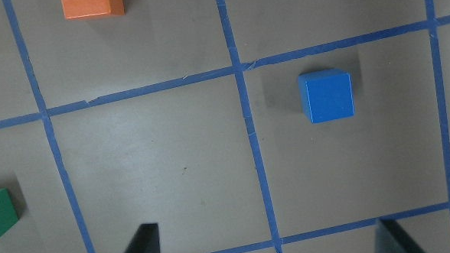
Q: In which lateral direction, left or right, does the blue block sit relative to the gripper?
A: Right
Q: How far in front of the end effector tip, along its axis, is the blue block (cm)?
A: 23.1 cm
